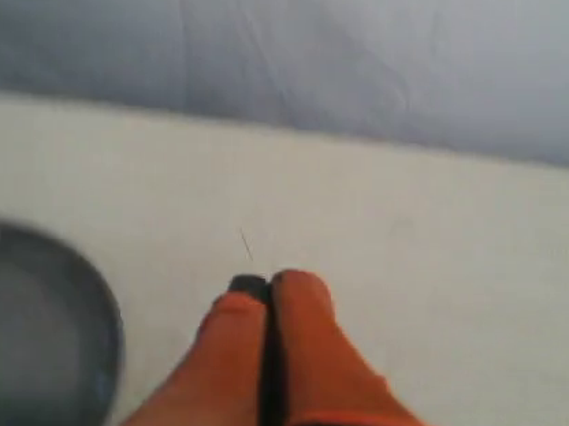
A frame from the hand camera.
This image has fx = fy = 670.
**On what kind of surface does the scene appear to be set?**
A pale, cream-coloured flat surface.

**What's the lateral misalignment of the plate at column 44, row 309 relative to the jaws?**
left by 14.7 centimetres

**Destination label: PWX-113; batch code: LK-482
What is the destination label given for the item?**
The destination label is PWX-113.

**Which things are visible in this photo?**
The photo shows a dark round object at the left edge, orange gripper fingers with a black part between them, a pale surface, and a greyish backdrop.

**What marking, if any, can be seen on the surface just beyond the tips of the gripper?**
A short, thin dark line is visible there.

